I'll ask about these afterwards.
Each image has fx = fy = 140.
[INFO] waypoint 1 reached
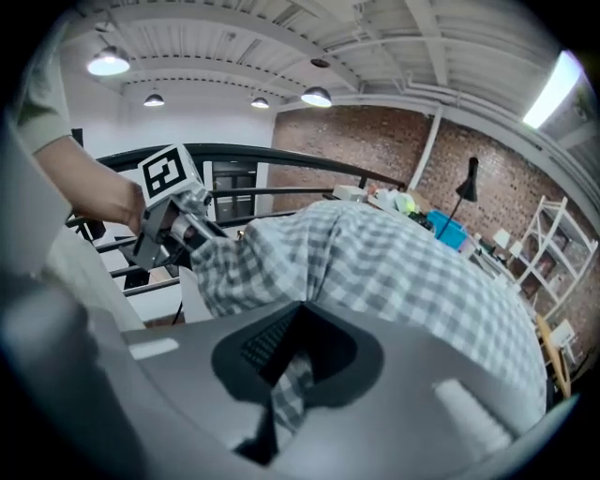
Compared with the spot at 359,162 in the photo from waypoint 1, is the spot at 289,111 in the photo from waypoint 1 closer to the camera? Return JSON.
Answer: {"result": false}
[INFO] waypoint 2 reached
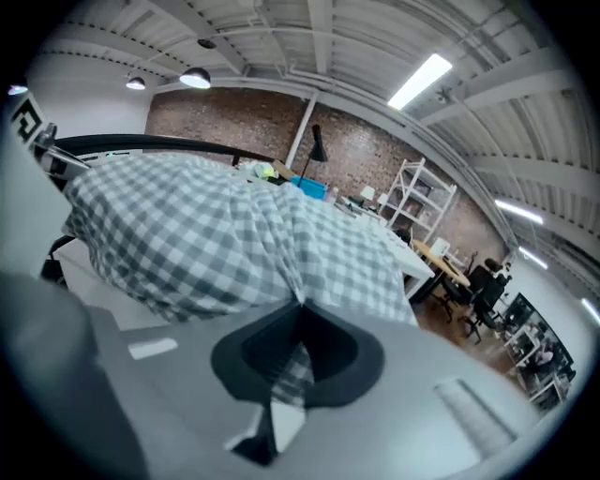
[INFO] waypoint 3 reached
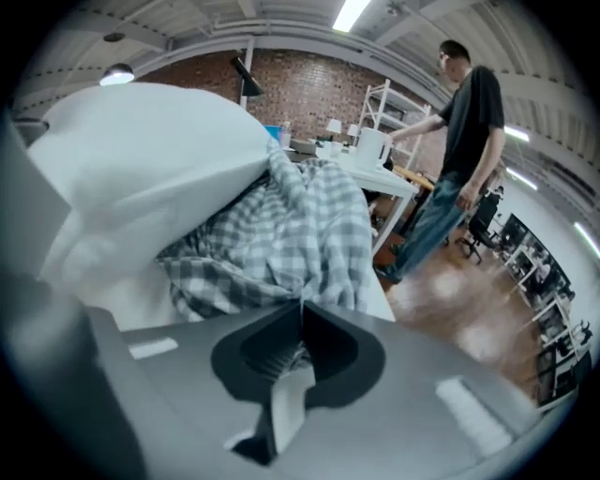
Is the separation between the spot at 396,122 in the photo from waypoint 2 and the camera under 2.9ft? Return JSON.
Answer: {"result": false}
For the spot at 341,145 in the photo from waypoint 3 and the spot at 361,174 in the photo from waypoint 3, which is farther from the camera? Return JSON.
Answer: {"result": "spot at 341,145 in the photo from waypoint 3"}
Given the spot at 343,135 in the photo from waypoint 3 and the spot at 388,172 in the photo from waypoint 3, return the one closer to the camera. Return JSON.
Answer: {"result": "spot at 388,172 in the photo from waypoint 3"}
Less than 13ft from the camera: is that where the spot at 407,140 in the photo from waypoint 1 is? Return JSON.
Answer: {"result": true}
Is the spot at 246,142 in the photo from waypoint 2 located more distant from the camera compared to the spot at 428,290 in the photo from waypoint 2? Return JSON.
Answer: {"result": true}
